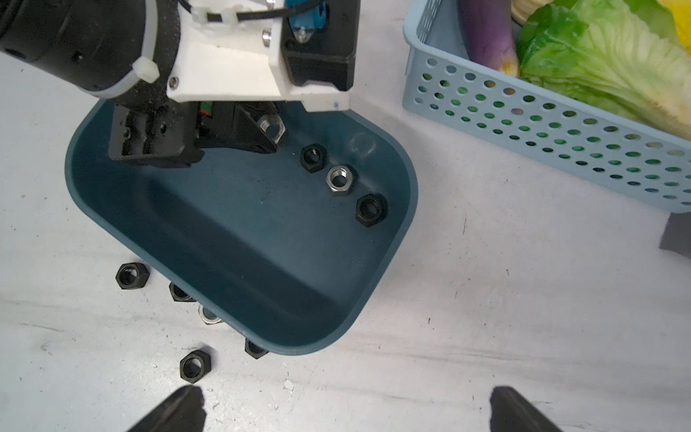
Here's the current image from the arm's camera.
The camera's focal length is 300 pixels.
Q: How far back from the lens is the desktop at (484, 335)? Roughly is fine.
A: 0.25 m
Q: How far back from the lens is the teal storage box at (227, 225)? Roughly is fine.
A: 0.27 m
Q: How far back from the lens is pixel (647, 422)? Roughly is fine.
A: 0.23 m
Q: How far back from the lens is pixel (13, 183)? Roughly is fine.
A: 0.29 m
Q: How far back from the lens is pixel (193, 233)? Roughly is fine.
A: 0.27 m
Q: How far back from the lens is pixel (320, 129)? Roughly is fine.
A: 0.26 m
